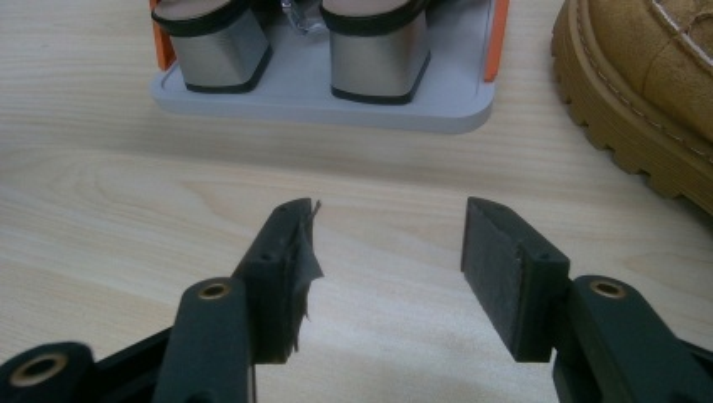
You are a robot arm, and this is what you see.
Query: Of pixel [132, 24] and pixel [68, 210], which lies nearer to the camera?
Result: Pixel [68, 210]
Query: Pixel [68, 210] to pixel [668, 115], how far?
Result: About 31.5 cm
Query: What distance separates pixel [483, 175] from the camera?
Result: About 18.5 cm
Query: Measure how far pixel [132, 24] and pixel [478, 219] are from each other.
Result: About 40.1 cm
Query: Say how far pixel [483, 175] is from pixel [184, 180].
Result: About 17.2 cm
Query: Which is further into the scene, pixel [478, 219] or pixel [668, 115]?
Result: Pixel [668, 115]
